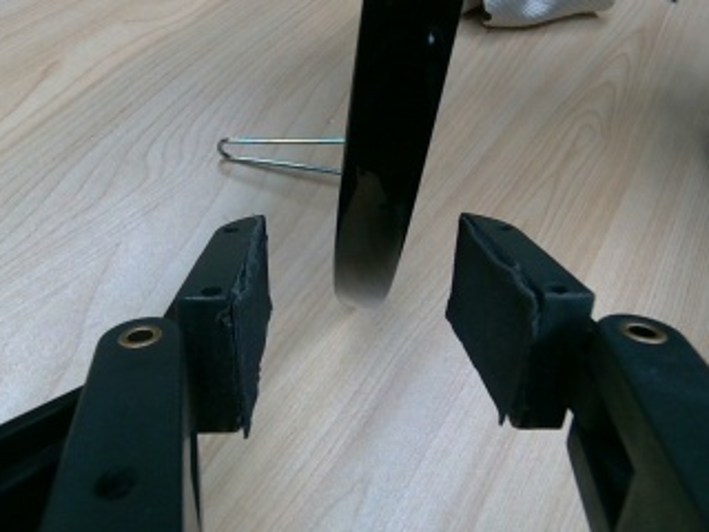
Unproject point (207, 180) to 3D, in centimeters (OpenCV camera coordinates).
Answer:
(-6.8, -3.9, 21.6)

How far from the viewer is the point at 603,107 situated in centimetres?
31.2

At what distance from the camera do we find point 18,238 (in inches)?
7.19

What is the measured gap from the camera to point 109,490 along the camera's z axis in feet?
0.165

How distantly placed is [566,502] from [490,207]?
0.137m

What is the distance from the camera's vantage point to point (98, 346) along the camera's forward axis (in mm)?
70

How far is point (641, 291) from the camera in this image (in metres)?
0.249

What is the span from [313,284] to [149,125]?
111 mm

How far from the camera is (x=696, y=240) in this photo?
276mm

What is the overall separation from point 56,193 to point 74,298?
50 millimetres

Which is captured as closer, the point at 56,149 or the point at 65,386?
the point at 65,386

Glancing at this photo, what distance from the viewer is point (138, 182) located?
0.207m

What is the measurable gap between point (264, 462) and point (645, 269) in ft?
0.703

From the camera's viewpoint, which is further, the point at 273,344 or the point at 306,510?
the point at 273,344

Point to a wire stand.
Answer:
(282, 156)

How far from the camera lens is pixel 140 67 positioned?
23.6 centimetres

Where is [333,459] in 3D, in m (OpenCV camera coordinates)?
(-0.008, 0.071, 0.176)

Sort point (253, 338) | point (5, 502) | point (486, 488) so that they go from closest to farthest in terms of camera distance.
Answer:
point (5, 502)
point (253, 338)
point (486, 488)

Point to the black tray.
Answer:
(391, 145)

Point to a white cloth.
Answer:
[530,12]
